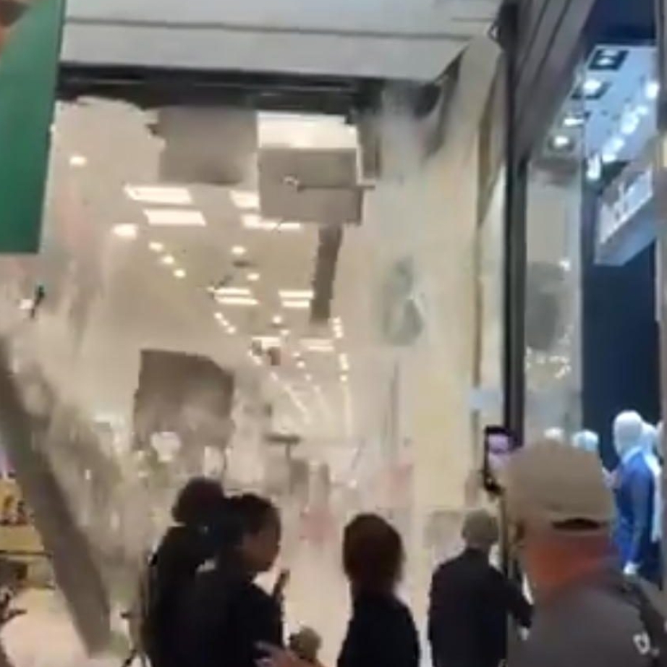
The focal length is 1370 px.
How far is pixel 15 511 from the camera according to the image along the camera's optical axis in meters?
6.04

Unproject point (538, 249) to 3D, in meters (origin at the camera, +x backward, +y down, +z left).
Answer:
(-6.06, -0.37, -0.91)

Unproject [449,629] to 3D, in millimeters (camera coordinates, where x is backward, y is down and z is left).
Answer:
(-4884, 1057, -414)

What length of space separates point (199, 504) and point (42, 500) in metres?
2.40

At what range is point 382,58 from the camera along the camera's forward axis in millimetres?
6373

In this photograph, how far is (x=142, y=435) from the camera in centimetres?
616

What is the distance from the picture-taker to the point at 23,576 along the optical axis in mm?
5985

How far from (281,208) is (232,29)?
2.74ft

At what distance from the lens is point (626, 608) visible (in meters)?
1.99

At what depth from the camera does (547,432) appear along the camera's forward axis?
5.72 meters

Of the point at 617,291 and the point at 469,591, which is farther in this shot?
the point at 617,291

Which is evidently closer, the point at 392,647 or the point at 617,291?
the point at 392,647

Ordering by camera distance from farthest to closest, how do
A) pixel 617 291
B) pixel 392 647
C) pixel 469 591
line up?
pixel 617 291
pixel 469 591
pixel 392 647

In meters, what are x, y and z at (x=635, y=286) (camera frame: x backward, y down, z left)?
(-5.74, -0.20, -1.26)

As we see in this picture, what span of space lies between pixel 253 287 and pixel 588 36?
2.39m

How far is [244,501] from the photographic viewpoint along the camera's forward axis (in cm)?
372

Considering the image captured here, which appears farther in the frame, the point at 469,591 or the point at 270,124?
the point at 270,124

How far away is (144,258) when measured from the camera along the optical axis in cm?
636

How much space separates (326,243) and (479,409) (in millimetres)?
1046

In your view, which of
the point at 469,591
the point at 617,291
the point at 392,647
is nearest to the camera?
the point at 392,647

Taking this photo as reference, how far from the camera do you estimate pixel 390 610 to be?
356cm

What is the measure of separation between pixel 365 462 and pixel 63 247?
169 cm

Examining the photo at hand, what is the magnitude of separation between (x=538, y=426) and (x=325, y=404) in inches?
38.5
